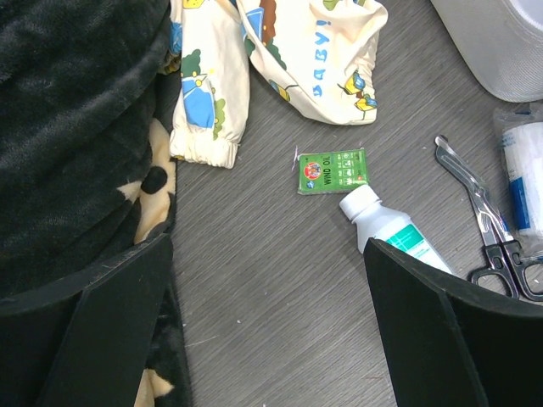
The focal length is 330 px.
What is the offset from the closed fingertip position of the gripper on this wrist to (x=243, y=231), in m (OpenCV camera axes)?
(-0.024, 0.009, 0.168)

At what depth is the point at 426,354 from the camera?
9.1 cm

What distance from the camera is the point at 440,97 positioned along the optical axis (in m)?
0.288

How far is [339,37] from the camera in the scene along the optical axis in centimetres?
26.9

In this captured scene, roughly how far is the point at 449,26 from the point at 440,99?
0.204ft

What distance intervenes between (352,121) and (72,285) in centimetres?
25.4

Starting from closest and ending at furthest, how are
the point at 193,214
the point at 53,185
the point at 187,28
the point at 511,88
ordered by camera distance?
1. the point at 53,185
2. the point at 511,88
3. the point at 187,28
4. the point at 193,214

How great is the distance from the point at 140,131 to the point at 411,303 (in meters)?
0.258

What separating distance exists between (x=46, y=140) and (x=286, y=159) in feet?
0.628

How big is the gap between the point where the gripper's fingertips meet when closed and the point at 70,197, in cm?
15.5

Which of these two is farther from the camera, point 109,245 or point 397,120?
point 397,120

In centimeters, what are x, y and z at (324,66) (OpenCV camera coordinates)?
(4.5, -11.7, 28.0)

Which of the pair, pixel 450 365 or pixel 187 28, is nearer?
pixel 450 365

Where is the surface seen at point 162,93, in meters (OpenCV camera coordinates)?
(-0.120, -0.123, 0.364)

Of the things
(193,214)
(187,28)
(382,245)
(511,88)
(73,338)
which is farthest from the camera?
(193,214)

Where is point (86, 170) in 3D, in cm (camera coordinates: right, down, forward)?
(-13.0, -2.4, 23.3)

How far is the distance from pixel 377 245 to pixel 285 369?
20.0cm

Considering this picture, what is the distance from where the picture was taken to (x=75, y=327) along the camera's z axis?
77 mm

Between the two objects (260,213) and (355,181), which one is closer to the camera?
(355,181)

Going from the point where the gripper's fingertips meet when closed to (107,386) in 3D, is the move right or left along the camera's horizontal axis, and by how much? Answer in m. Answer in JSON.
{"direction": "left", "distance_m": 0.044}

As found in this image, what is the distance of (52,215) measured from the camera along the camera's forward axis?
0.701 ft

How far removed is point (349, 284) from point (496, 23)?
22.0 centimetres

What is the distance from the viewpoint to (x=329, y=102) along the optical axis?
283 mm

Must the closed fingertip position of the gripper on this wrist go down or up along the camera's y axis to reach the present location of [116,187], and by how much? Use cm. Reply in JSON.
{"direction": "up", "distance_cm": 3.0}

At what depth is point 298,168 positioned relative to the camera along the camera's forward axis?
31.3 centimetres

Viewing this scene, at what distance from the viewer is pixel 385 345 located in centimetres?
12.3

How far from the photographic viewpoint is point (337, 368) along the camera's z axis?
27.4cm
